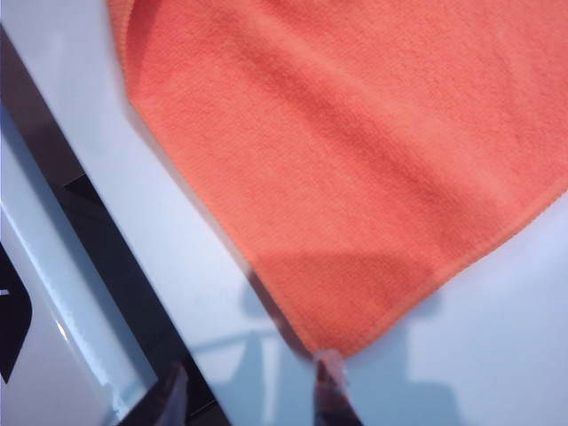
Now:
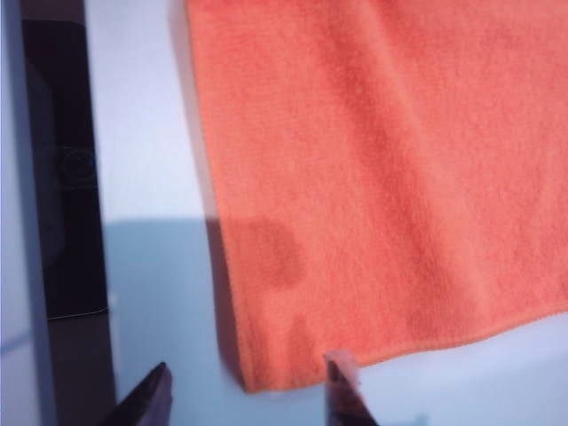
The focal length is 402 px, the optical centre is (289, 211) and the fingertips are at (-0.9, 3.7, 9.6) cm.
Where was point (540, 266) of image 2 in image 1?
[550, 135]
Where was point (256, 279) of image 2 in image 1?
[285, 273]
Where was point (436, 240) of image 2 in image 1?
[422, 165]
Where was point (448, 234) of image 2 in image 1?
[432, 154]
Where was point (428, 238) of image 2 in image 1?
[414, 167]
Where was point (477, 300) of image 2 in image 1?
[493, 196]
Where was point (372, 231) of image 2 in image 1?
[365, 187]
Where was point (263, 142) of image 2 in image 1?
[238, 166]
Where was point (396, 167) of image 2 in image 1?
[353, 124]
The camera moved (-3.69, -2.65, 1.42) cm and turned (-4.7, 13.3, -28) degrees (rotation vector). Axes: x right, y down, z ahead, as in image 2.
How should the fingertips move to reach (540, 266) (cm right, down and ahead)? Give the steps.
Match in image 1: (550, 135)
Lens distortion: small
With the camera's turn undone = (550, 135) rotated by (4.7, -13.3, 28) degrees = (448, 210)
Parallax in x = 448 - 540 = -92 px
Pixels from centre = 448 - 289 = 159 px
Depth = (focal length × move right - pixels from centre × move ahead) / parallax = (402 × (-3.69) - 159 × 1.42) / (-92) = (-1483.38 - 225.78) / (-92) = -1709.16 / (-92) = 18.6 cm
Right of the camera = (x - centre x) × depth / focal length = (540 - 289) × 18.6 / 402 = 11.6 cm
Down from the camera = (y - centre y) × depth / focal length = (266 - 211) × 18.6 / 402 = 2.5 cm
Offset = (right, down, depth) - fingertips = (11.6, 2.5, 18.6) - (-0.9, 3.7, 9.6) = (12.5, -1.2, 9.0) cm
Between the fingers? no
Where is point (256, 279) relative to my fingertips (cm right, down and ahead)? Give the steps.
Match in image 1: (285, 273)
Lens distortion: small
With the camera's turn undone = (285, 273) rotated by (4.7, -13.3, 28) degrees = (172, 210)
Parallax in x = 172 - 256 = -84 px
Pixels from centre = 172 - 289 = -117 px
Depth = (focal length × move right - pixels from centre × move ahead) / parallax = (402 × (-3.69) - (-117) × 1.42) / (-84) = (-1483.38 - (-166.14)) / (-84) = -1317.24 / (-84) = 15.7 cm
Right of the camera = (x - centre x) × depth / focal length = (256 - 289) × 15.7 / 402 = -1.3 cm
Down from the camera = (y - centre y) × depth / focal length = (279 - 211) × 15.7 / 402 = 2.7 cm
Offset = (right, down, depth) - fingertips = (-1.3, 2.7, 15.7) - (-0.9, 3.7, 9.6) = (-0.4, -1.0, 6.1) cm
Between the fingers? no
